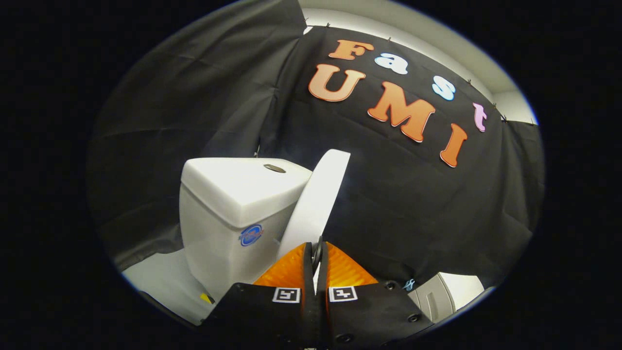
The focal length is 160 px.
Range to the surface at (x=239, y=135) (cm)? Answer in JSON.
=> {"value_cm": 100.2}
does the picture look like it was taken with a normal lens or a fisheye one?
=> fisheye, with dark edges
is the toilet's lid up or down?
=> it's up
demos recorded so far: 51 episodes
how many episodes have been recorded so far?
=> 51 episodes have been recorded so far.
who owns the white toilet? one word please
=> unknown
